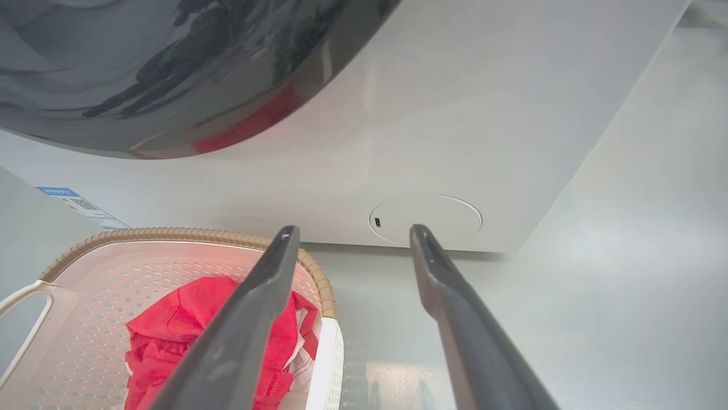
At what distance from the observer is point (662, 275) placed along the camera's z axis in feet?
1.019

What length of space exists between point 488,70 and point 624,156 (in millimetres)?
411

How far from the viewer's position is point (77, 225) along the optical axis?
0.527 m

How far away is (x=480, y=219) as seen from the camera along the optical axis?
27.3cm

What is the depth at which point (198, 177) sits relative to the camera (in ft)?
0.873

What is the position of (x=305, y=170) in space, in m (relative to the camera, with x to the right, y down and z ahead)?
(-0.051, -0.048, 0.240)

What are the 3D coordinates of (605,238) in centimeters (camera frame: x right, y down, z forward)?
(30.4, 1.5, 34.6)

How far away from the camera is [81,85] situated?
16.1cm

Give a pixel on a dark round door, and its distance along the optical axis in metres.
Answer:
(142, 69), 0.149 metres

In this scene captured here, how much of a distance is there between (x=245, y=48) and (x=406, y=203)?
0.174m

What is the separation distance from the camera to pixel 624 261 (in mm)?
327

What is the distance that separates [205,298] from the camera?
0.871ft

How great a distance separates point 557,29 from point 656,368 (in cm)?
33.6

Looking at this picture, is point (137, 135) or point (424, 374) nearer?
point (137, 135)

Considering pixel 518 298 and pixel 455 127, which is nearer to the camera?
pixel 455 127

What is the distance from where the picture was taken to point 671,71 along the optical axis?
49.8 centimetres

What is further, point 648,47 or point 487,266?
point 487,266

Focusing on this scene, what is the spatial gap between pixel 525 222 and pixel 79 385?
18.17 inches
